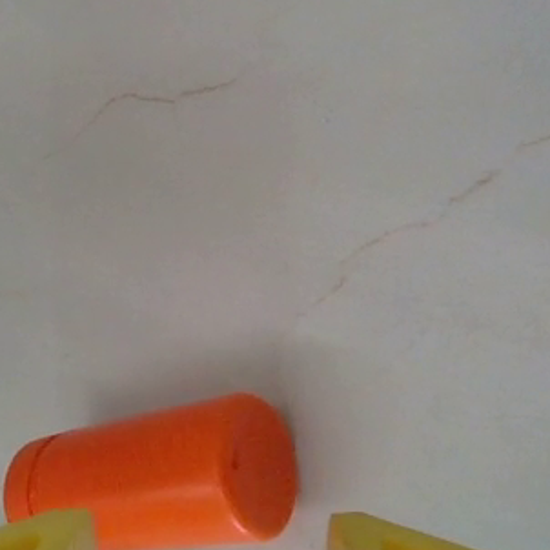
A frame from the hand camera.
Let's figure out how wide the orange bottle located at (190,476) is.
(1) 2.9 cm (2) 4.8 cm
(2) 4.8 cm
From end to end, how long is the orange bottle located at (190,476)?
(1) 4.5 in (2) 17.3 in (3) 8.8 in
(1) 4.5 in
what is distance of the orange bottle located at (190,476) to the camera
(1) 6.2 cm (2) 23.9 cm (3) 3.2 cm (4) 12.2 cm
(2) 23.9 cm
